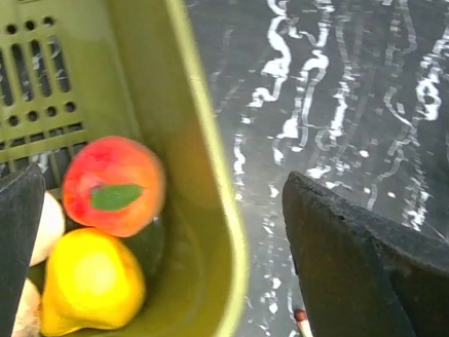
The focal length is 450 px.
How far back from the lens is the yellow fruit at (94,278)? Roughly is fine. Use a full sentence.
From where the picture was taken, the yellow fruit at (94,278) is about 0.30m away.
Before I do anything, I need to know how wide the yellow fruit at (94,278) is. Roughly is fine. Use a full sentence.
The yellow fruit at (94,278) has a width of 0.07m.
